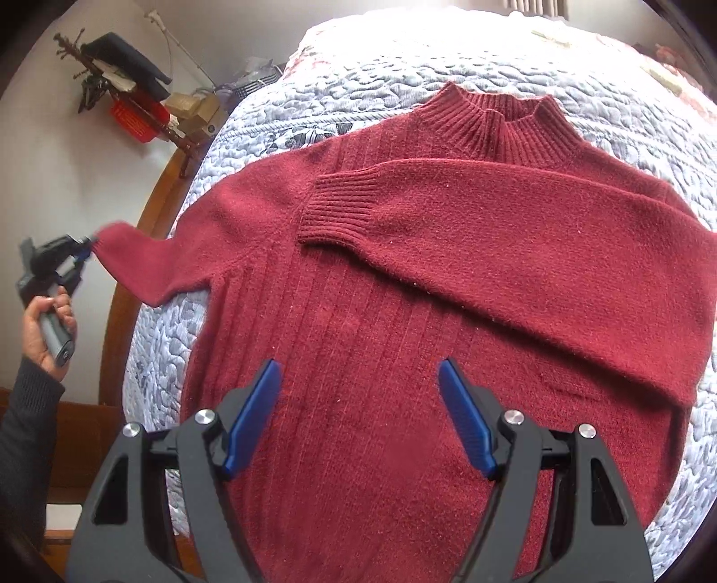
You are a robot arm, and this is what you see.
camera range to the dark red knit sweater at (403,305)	8.1 inches.
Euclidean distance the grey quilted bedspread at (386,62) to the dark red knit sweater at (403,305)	12.9 inches.
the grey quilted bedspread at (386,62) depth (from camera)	10.7 inches.
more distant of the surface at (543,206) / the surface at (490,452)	The surface at (543,206).
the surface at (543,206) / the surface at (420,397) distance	7.1 inches.
